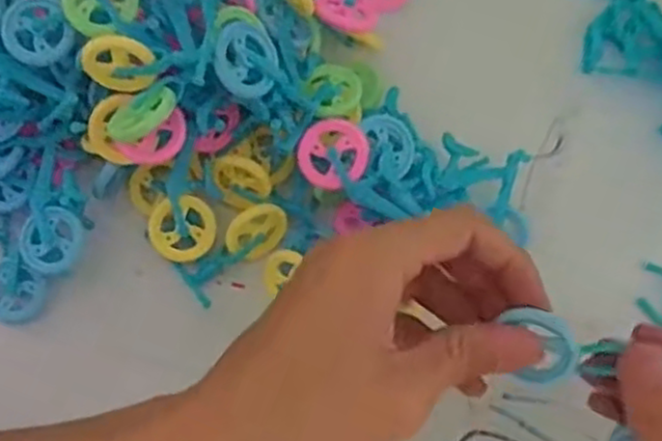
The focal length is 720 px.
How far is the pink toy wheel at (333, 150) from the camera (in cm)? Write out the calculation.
Edge pixels: (295, 154), (370, 154)
Real span ≈ 3.2 cm
Span in pixels = 370 - 295 = 75 px
Depth = focal length * real span / span in pixels = 720 * 3.2 / 75 = 30.7 cm
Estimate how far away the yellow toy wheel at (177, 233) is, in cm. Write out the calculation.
Edge pixels: (184, 193), (184, 264)
Real span ≈ 3.2 cm
Span in pixels = 264 - 193 = 71 px
Depth = focal length * real span / span in pixels = 720 * 3.2 / 71 = 32.5 cm
